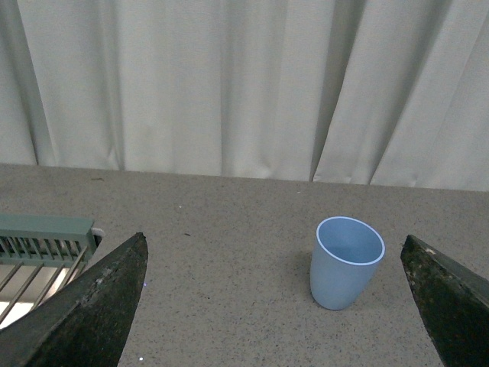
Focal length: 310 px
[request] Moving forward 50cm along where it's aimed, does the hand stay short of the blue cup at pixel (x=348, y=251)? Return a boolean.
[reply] False
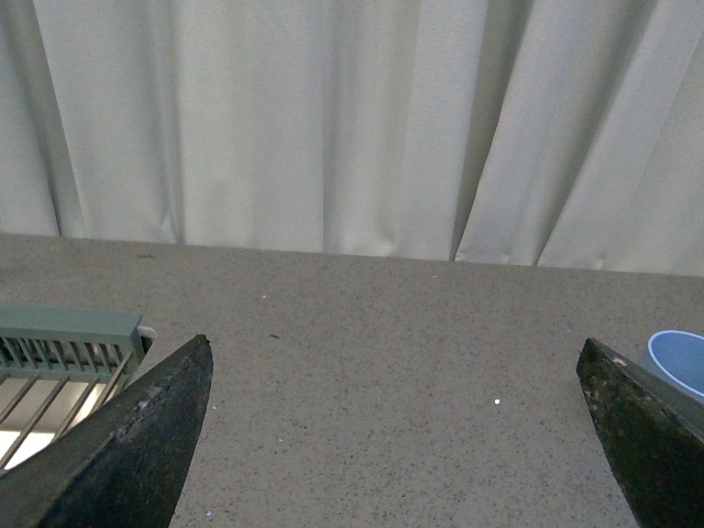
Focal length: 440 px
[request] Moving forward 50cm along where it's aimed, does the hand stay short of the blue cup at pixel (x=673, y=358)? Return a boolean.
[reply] False
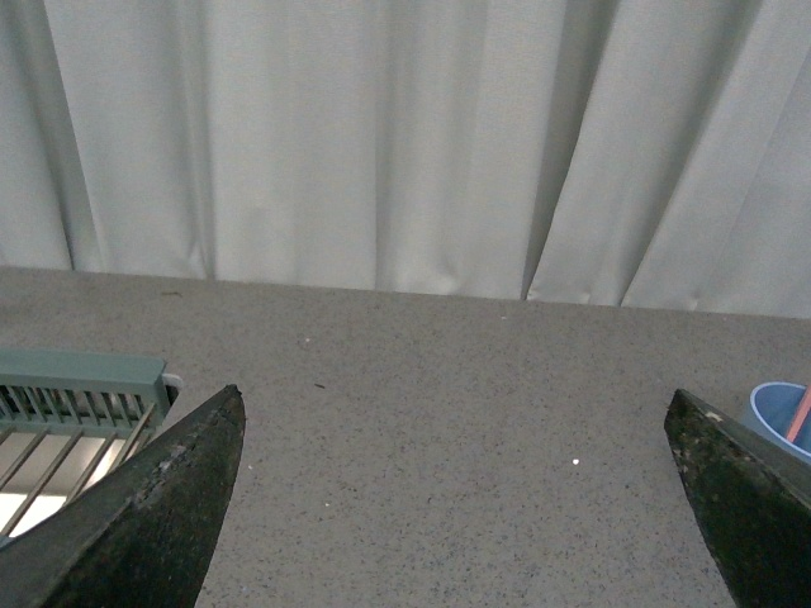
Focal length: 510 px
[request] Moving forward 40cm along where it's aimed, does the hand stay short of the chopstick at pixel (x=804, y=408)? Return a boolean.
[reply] False
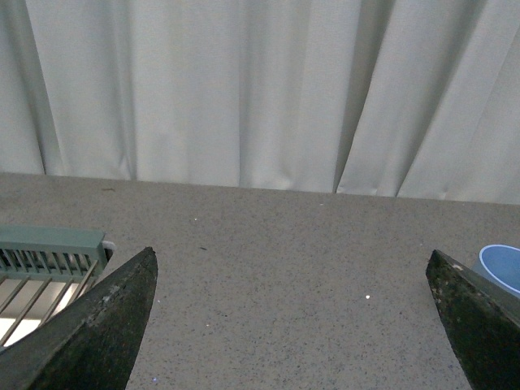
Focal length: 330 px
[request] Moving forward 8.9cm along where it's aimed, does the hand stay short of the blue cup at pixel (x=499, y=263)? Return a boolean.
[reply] True
